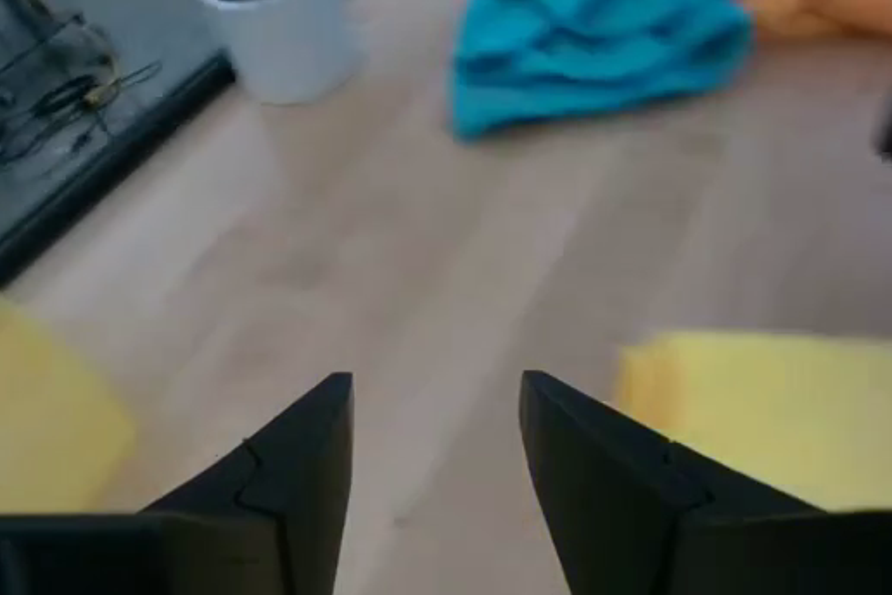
compared to the yellow towel at pixel (808, 410), is the blue towel at pixel (569, 49) closer to or farther from the camera?
farther
is the robot's gripper to the right of the yellow towel at pixel (808, 410)?
no
To avoid the blue towel at pixel (569, 49), does the gripper go right or left?
left
As the frame is displayed, does the blue towel at pixel (569, 49) sit down or up from the yellow towel at pixel (808, 410)?
up
